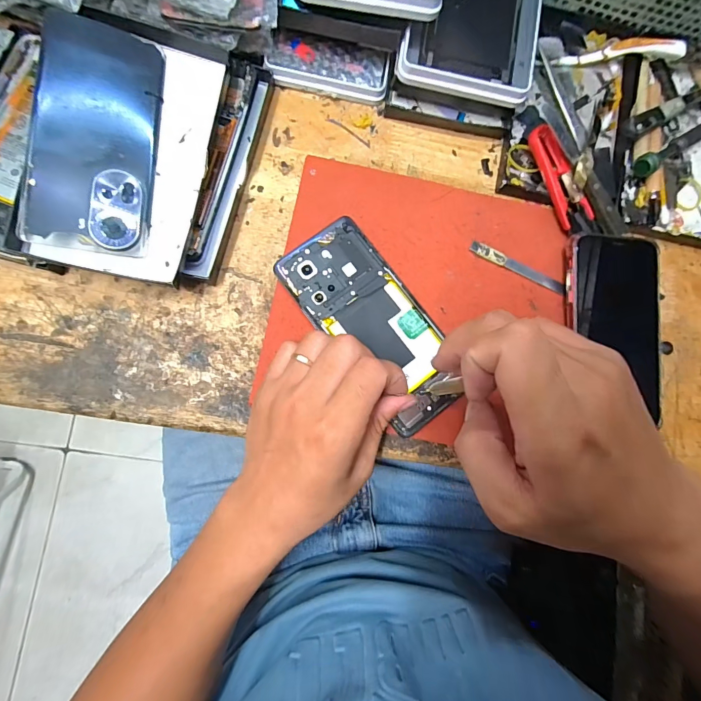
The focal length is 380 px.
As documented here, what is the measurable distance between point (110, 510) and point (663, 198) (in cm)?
113.4

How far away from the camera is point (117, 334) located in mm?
275

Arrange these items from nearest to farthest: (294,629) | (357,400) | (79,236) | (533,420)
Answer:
(533,420)
(357,400)
(79,236)
(294,629)

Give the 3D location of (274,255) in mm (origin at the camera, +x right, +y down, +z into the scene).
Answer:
(-60, -74, 293)

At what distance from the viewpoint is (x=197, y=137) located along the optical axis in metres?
0.273

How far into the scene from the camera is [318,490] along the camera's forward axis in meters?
0.222

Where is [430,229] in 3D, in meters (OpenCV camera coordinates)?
(0.064, -0.097, 0.300)

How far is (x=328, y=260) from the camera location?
11.18 inches

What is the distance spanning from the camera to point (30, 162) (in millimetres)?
235

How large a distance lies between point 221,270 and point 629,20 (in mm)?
397

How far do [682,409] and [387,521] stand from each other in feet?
0.937

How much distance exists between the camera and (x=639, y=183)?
31.7cm

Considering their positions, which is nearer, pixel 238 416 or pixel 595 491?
pixel 595 491

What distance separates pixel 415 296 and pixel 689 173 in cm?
26.4

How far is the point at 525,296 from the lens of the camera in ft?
0.987

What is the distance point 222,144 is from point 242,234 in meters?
0.065

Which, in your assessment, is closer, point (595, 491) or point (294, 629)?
point (595, 491)

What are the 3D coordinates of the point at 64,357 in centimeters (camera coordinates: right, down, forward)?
(-20.4, 0.5, 26.7)

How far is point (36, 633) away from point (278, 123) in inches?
45.74

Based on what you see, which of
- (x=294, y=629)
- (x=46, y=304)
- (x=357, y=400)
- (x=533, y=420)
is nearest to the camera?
(x=533, y=420)

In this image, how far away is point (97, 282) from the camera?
0.277 m

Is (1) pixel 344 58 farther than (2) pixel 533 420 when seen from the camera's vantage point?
Yes

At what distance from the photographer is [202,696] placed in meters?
0.254
